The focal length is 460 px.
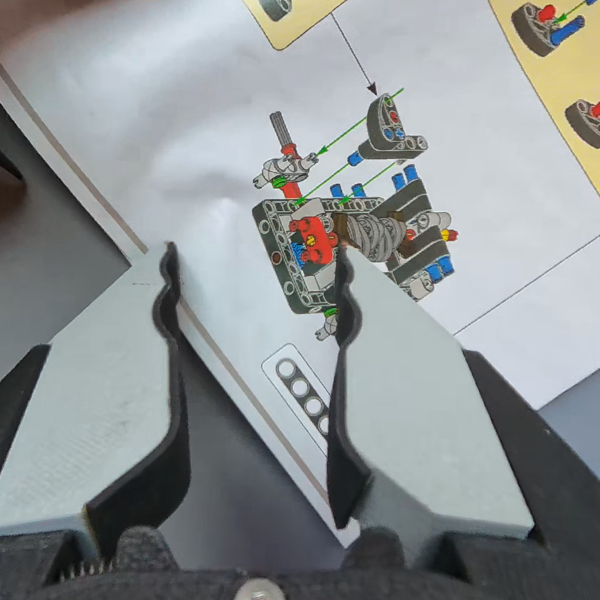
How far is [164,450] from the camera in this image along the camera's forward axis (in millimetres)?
70

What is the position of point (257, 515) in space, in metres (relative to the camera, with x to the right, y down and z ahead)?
(-0.017, 0.078, 0.166)

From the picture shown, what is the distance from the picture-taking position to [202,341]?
154mm

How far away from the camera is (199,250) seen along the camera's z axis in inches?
5.92

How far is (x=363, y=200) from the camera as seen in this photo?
0.155 meters

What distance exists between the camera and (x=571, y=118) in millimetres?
159

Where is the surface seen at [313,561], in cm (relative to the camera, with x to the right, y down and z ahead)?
(0.3, 9.6, 17.1)

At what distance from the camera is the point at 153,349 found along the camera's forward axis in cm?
8.9

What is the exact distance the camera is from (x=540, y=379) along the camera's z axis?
0.169 meters

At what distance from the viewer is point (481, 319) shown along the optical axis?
0.164 m

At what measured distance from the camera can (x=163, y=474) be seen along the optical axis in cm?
6.9

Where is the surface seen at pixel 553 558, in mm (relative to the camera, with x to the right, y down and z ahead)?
(31, 33, 62)
